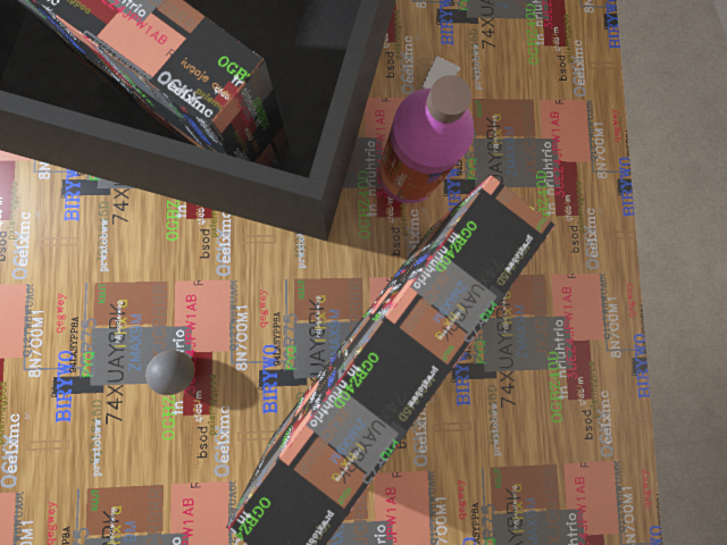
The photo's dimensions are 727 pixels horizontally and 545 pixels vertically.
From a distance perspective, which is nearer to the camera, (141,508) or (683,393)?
(141,508)

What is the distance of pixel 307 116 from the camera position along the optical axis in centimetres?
44.9

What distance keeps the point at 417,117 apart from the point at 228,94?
0.465ft

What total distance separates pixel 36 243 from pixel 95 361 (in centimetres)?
14.1

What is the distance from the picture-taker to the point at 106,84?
1.434 ft

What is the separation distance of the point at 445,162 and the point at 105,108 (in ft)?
1.239

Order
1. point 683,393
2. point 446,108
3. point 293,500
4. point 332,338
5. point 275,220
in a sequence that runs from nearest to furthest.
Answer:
point 293,500, point 446,108, point 275,220, point 332,338, point 683,393

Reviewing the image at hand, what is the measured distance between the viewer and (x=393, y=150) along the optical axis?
1.154 ft

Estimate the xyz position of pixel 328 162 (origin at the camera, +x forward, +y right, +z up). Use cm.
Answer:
(27.4, -2.4, 7.6)

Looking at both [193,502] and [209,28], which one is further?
[193,502]

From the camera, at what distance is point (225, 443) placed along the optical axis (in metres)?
0.414

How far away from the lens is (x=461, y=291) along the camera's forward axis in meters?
0.263

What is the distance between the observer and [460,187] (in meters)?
0.457

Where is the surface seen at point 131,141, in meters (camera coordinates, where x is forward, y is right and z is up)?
(0.267, -0.156, 0.088)

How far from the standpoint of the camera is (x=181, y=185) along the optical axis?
351 millimetres

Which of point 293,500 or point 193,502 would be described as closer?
point 293,500

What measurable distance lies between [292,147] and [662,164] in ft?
4.571

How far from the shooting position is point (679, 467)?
122.3 centimetres

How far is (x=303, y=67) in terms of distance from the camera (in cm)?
45.4

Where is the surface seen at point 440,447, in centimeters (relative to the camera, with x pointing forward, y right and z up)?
(42.9, 8.3, -19.0)

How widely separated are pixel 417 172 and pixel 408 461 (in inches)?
11.87

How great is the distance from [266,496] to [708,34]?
193.2cm

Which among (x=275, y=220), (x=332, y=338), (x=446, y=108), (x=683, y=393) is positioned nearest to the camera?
(x=446, y=108)
